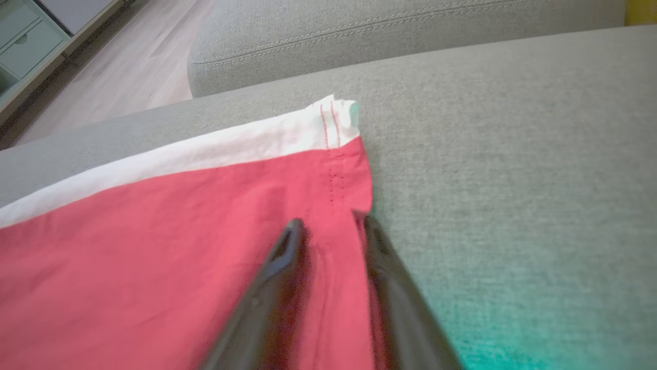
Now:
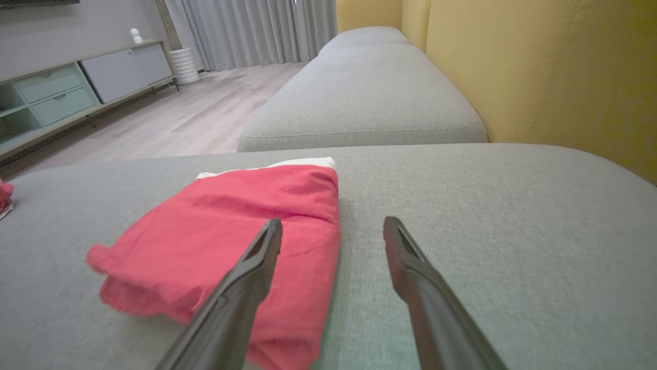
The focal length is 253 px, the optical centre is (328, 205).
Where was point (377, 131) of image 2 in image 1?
[409, 15]
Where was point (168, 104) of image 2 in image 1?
[144, 18]
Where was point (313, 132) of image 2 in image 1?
[291, 36]
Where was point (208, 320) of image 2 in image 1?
on the gripper
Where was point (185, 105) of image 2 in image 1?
[161, 16]
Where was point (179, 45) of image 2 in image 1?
out of view
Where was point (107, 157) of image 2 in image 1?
[92, 102]
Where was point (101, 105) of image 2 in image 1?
[71, 37]
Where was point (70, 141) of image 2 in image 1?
[57, 88]
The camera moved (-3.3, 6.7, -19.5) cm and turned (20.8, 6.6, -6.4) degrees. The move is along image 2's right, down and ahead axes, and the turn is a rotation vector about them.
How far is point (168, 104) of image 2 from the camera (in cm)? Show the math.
Same point in image 1: (144, 18)
Lens distortion: too large to triangulate
Estimated depth ≈ 229.6 cm
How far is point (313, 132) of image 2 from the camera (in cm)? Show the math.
Same point in image 1: (291, 36)
Lens distortion: small
With the camera's turn undone = (291, 36) rotated by (-20.8, -6.6, 6.4) degrees = (280, 141)
Disparity in x = 280 − 313 = -33 px
Pixels from centre = 280 − 328 = -48 px
Depth = (focal length × move right − pixels from centre × move ahead) / disparity = (253 × (-3.3) − (-48) × (-19.5)) / (-33) = (-834.9 − 936) / (-33) = -1770.9 / (-33) = 53.7 cm
